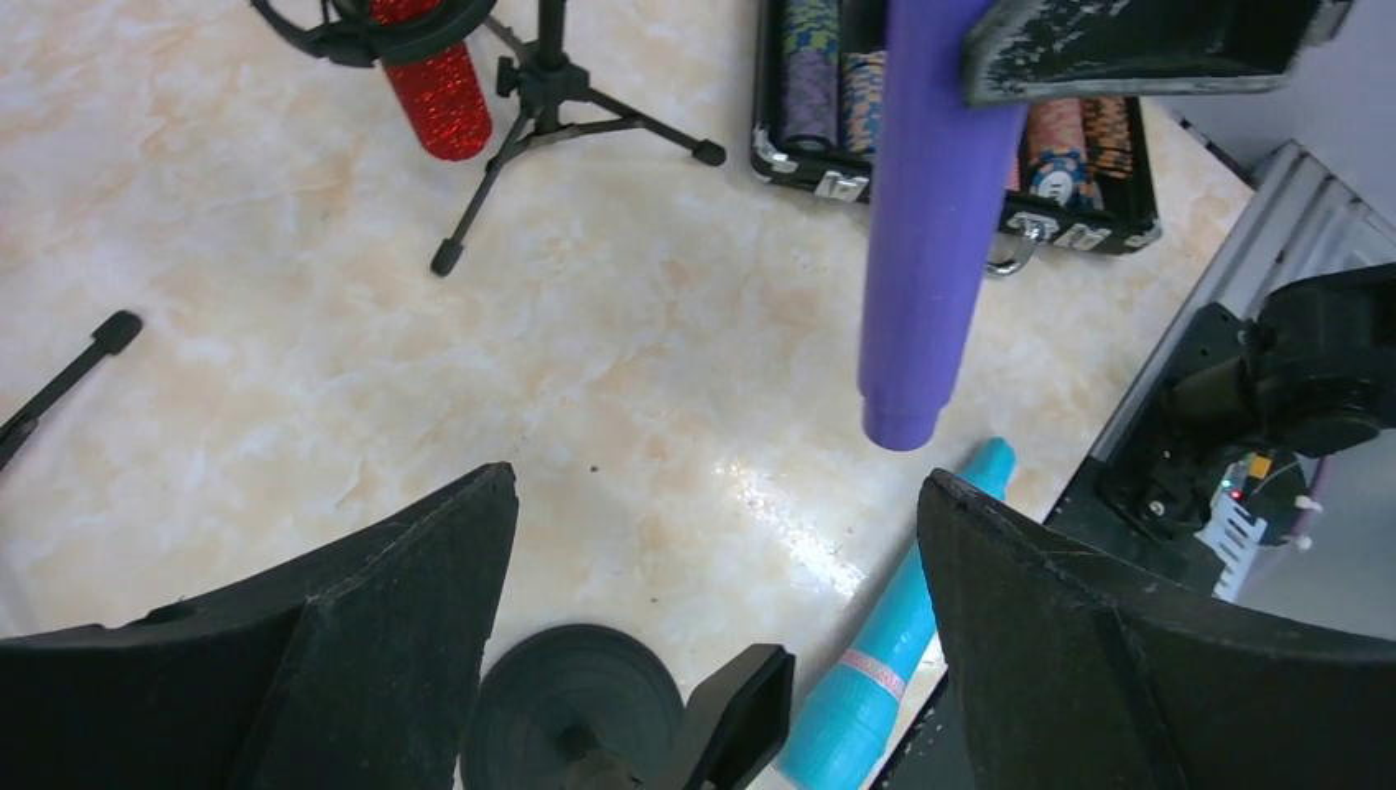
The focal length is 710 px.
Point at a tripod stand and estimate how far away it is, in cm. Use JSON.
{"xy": [550, 83], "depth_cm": 38.5}
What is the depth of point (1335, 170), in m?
0.613
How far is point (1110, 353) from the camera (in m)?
0.504
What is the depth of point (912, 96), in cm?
15.4
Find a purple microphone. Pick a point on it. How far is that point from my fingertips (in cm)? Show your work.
Where the fingertips would meet: at (709, 487), depth: about 14.9 cm
Purple microphone: at (947, 144), depth: about 15.8 cm
Ahead = object depth - fingertip depth = 15.8 - 14.9 = 0.9 cm
Right of the fingertips: about 5.3 cm
Down from the fingertips: about -7.5 cm
Distance = sqrt(ahead^2 + right^2 + down^2) = sqrt(0.9^2 + 5.3^2 + (-7.5)^2) = 9.2 cm
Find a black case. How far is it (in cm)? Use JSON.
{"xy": [1112, 231], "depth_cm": 48.8}
